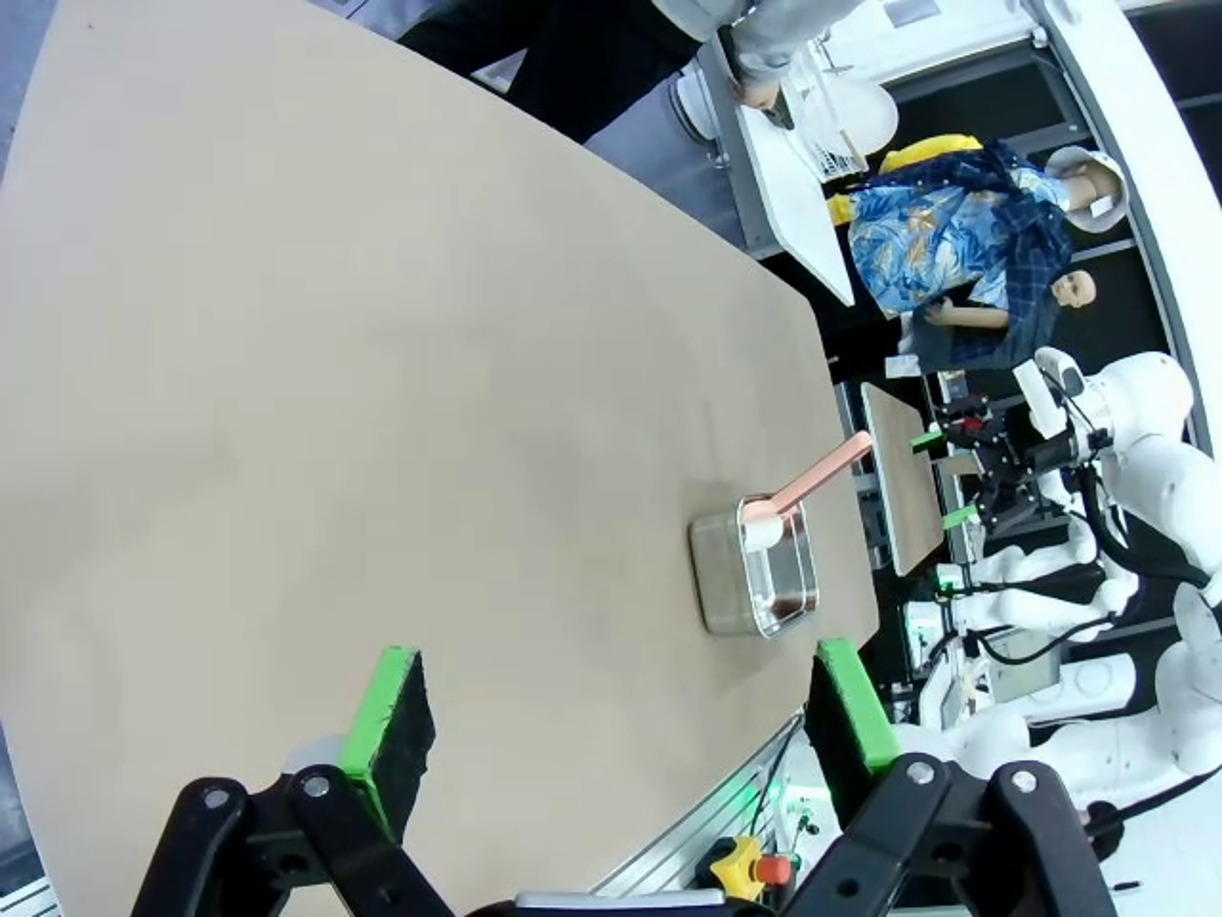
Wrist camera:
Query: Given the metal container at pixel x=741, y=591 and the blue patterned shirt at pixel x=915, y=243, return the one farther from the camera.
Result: The blue patterned shirt.
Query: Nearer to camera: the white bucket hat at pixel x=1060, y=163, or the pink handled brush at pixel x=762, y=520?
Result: The pink handled brush.
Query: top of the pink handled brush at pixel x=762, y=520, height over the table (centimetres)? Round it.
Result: 15 centimetres.
